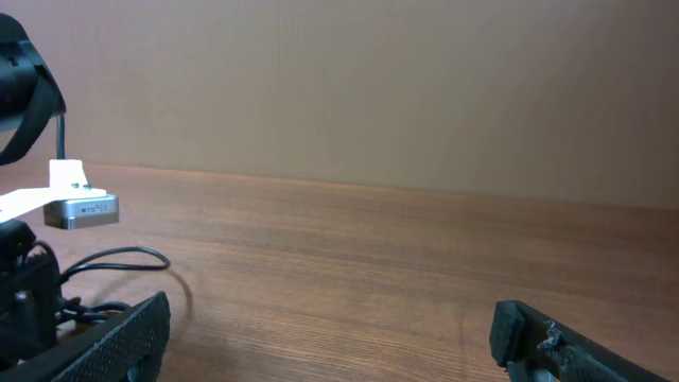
Question: What's the camera's distance to point (x=466, y=200)?
Answer: approx. 22.8 inches

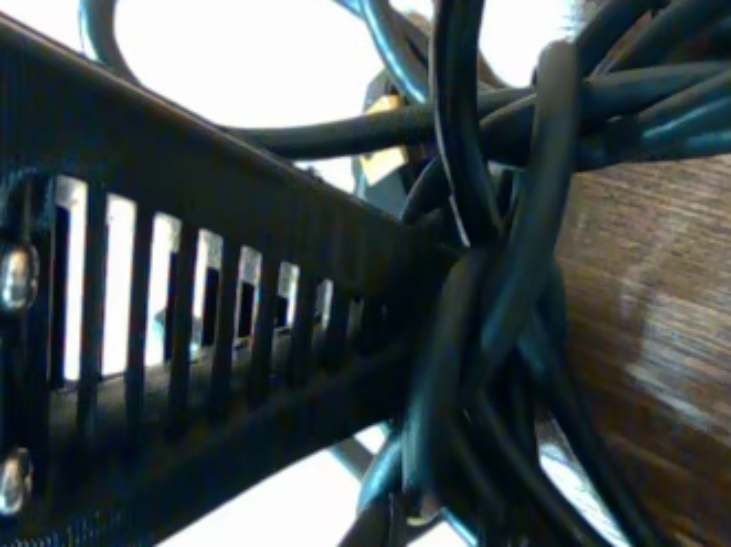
Question: What's the camera's distance to point (x=219, y=373)?
Answer: approx. 3.4 inches

